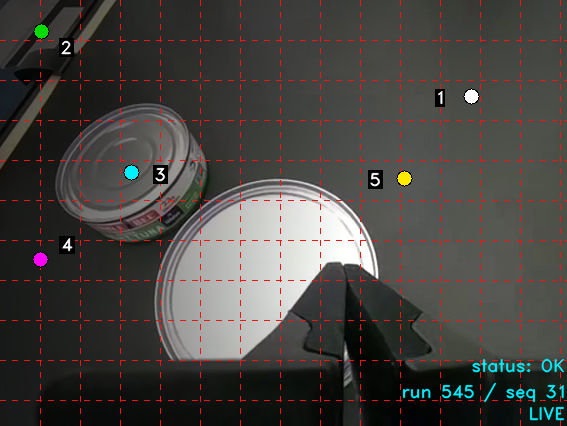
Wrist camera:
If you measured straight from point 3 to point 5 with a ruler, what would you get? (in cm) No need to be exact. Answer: 16 cm.
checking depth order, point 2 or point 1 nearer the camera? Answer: Point 1.
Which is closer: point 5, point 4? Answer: Point 5.
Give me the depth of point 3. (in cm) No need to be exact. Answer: 23 cm.
